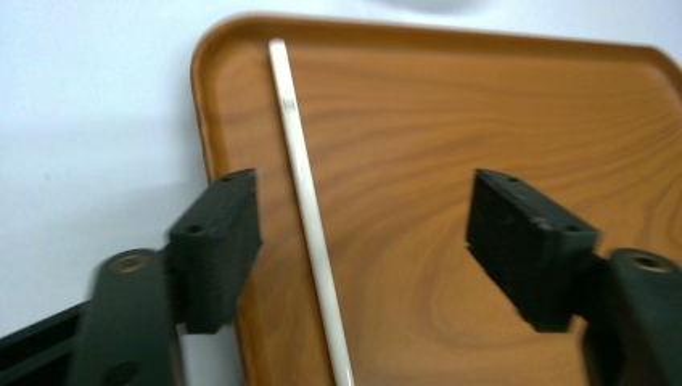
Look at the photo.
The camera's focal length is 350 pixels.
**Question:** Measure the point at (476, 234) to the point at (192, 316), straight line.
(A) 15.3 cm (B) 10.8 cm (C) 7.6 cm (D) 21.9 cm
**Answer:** C

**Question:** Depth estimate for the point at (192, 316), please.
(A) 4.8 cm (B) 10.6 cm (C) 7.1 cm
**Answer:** C

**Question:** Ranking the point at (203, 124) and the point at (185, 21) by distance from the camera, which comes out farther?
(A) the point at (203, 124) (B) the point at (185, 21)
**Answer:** B

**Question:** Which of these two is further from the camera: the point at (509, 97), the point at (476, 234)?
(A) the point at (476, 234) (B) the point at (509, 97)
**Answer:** B

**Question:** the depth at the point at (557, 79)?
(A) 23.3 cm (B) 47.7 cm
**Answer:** A

